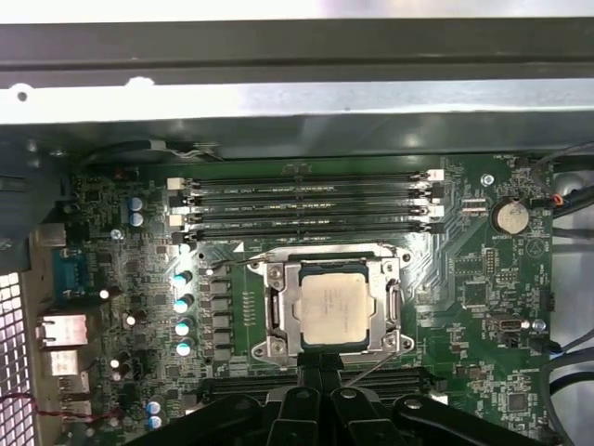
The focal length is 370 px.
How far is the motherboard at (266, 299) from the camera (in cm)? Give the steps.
Physical size ≈ 30.7 cm
Endpoints: (56, 303), (551, 295)
Size in the image = √((551 − 56)² + (303 − 295)²) = 495 px
Distance from the camera = focal length × physical size / size in the image = 370 × 30.7 / 495 = 22.9 cm
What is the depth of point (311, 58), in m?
0.073
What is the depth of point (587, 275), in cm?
25.5
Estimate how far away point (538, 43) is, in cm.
7.6
